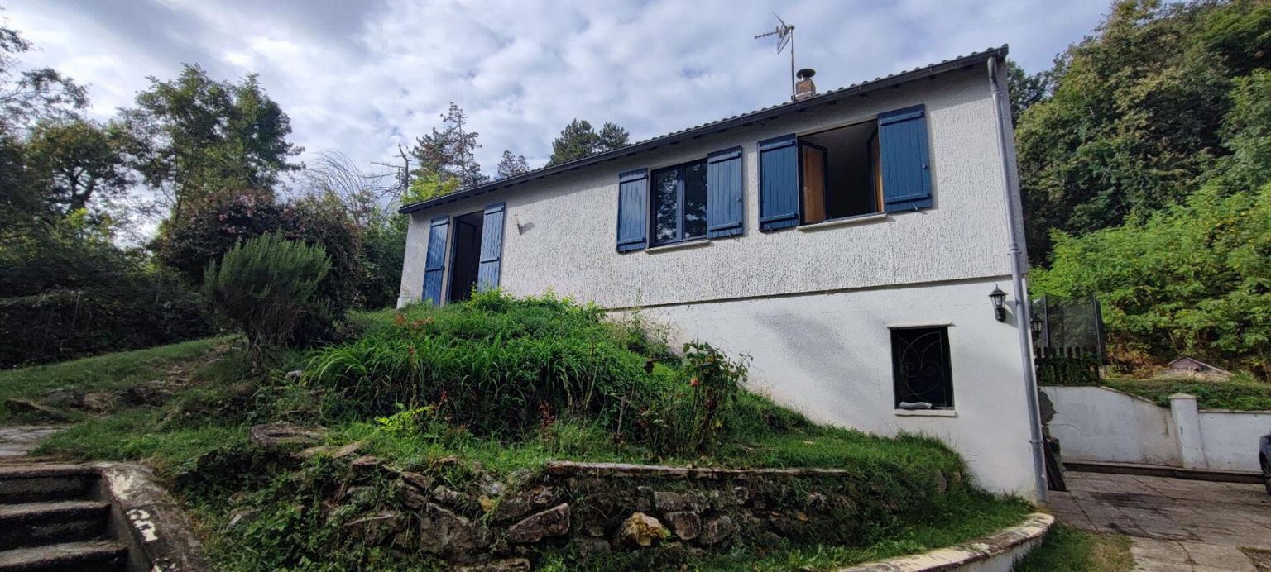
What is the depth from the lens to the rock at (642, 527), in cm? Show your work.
Edges: (619, 532), (671, 532)
Physical size across the view ≈ 28.3 cm
Size in pixels = 671 − 619 = 52 px
Focal length ≈ 550 px
Distance = focal length × physical size / size in pixels = 550 × 28.3 / 52 = 299.3 cm
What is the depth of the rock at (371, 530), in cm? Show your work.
Edges: (349, 538), (406, 516)
Physical size across the view ≈ 30.0 cm
Size in pixels = √((406 − 349)² + (538 − 516)²) = 61 px
Distance = focal length × physical size / size in pixels = 550 × 30.0 / 61 = 270.5 cm
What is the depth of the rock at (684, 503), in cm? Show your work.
Edges: (652, 501), (709, 503)
Physical size across the view ≈ 33.5 cm
Size in pixels = √((709 − 652)² + (503 − 501)²) = 57 px
Distance = focal length × physical size / size in pixels = 550 × 33.5 / 57 = 323.2 cm
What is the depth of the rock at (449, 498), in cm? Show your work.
Edges: (432, 491), (471, 504)
Physical size across the view ≈ 21.6 cm
Size in pixels = √((471 − 432)² + (504 − 491)²) = 41 px
Distance = focal length × physical size / size in pixels = 550 × 21.6 / 41 = 289.8 cm
